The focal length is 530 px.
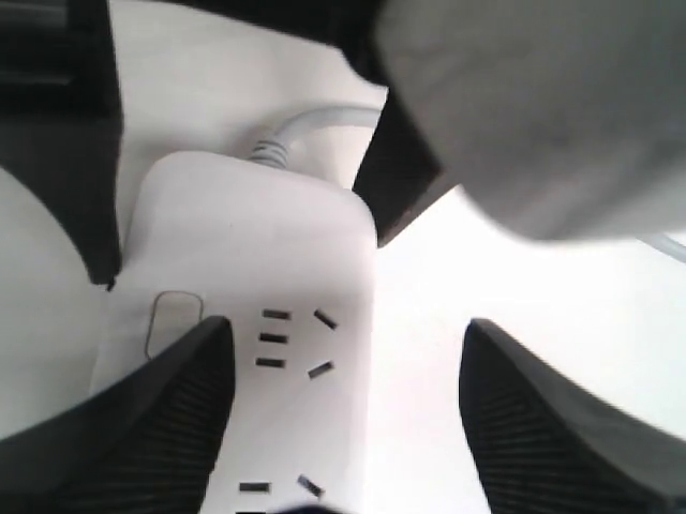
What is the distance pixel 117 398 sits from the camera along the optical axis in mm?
80

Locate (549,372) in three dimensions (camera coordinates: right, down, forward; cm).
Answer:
(3.6, 2.4, 9.2)

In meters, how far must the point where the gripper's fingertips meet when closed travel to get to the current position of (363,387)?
0.024

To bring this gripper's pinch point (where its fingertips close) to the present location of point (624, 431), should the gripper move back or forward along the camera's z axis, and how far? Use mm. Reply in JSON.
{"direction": "back", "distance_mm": 48}

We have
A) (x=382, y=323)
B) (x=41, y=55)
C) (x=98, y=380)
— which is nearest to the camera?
(x=41, y=55)

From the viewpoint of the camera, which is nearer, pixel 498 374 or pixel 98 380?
pixel 498 374

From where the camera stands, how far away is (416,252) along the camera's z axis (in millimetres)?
195

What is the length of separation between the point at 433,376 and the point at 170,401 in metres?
0.119

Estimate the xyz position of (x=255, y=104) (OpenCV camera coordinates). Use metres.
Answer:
(-0.030, -0.046, 0.186)

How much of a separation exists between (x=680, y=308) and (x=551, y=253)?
2.83 inches

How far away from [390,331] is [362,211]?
0.155ft

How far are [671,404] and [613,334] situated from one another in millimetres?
38

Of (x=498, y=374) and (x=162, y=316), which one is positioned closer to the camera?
(x=498, y=374)

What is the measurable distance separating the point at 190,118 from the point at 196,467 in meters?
0.116

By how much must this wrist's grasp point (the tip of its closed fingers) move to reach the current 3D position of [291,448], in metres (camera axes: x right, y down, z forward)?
(-0.014, 0.019, 0.011)

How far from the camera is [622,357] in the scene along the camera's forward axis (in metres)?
0.218

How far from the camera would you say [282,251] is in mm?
145

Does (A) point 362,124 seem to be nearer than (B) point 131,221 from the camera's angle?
No

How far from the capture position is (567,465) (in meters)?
0.070

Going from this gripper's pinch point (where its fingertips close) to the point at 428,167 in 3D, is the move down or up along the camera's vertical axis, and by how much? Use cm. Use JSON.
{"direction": "up", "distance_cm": 5.1}

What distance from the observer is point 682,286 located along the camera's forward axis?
24.2 cm

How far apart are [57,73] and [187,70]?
0.344 feet

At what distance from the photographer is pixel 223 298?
13.5 cm

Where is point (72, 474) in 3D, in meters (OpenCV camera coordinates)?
(-0.028, 0.025, 0.056)

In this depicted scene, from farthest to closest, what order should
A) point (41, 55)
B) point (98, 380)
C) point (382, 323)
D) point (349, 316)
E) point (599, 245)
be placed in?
point (599, 245), point (382, 323), point (349, 316), point (98, 380), point (41, 55)

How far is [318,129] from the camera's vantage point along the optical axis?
0.630 feet

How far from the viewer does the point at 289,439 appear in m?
0.131
